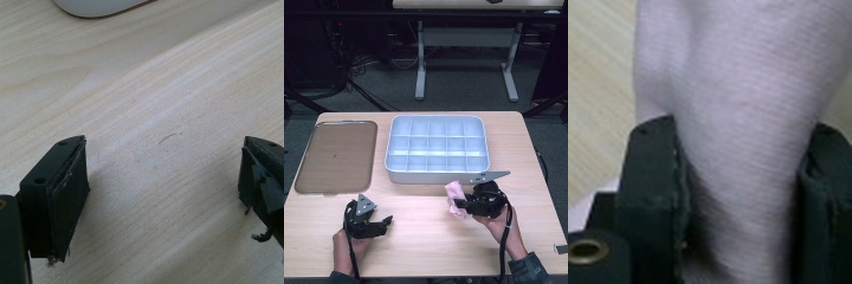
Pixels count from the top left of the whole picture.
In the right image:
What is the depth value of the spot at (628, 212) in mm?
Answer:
73
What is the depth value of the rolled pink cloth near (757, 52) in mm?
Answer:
81
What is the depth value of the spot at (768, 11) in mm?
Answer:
79
